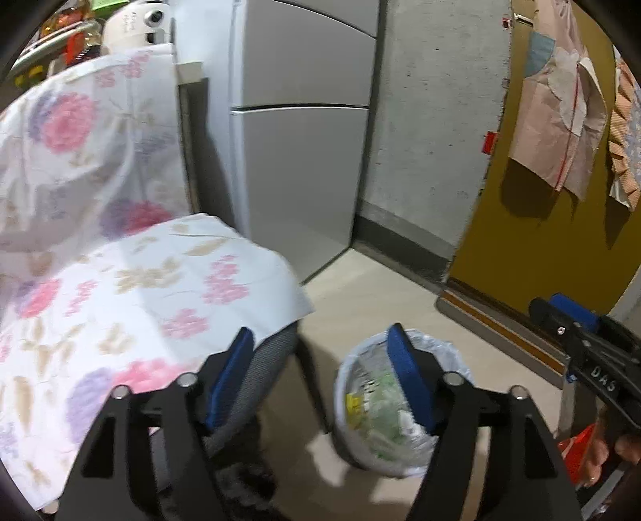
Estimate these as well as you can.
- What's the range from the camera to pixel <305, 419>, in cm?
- 54.1 centimeters
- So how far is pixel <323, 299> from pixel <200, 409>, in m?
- 0.790 meters
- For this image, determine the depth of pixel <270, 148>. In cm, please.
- 48.7 centimeters
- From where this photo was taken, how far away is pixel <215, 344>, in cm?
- 17.9 centimeters
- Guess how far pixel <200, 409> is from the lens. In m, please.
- 0.061 meters
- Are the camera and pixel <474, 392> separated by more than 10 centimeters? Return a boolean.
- false
